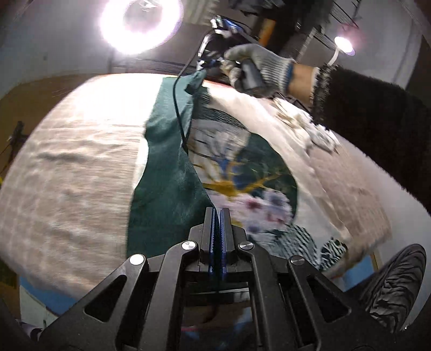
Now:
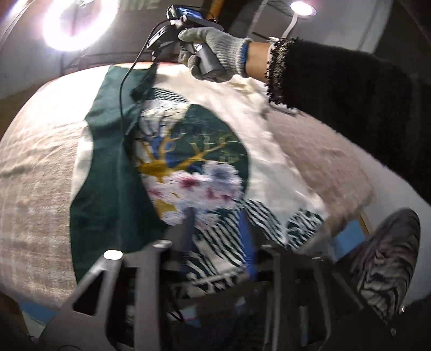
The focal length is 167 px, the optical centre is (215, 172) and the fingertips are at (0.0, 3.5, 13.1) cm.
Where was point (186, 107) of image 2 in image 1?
[247, 135]
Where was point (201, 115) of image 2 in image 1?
[260, 145]
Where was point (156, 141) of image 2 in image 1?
[224, 162]
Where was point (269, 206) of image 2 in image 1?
[310, 232]
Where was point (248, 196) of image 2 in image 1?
[296, 222]
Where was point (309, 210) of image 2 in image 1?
[338, 240]
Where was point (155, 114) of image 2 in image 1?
[222, 137]
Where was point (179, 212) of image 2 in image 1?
[245, 228]
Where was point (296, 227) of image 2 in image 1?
[328, 252]
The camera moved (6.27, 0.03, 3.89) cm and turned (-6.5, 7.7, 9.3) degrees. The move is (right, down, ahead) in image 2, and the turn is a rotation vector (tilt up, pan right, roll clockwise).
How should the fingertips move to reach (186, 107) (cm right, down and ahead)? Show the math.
Match in image 1: (247, 135)
Lens distortion: too large to triangulate
Depth: about 31.0 cm
Right of the camera: about -5.8 cm
Down from the camera: about -12.9 cm
Offset = (right, down, depth) - fingertips = (-5.8, -12.9, 31.0) - (0.0, 3.5, 13.1) = (-5.8, -16.4, 17.9) cm
If I closed now, would that point be between the fingertips? no
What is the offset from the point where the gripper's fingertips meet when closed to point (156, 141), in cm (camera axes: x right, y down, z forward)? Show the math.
Match in image 1: (224, 162)
Lens distortion: too large to triangulate
Depth: about 24.4 cm
Right of the camera: about -9.1 cm
Down from the camera: about -4.9 cm
Offset = (right, down, depth) - fingertips = (-9.1, -4.9, 24.4) - (0.0, 3.5, 13.1) = (-9.1, -8.4, 11.3) cm
If I closed now, would that point be between the fingertips? no
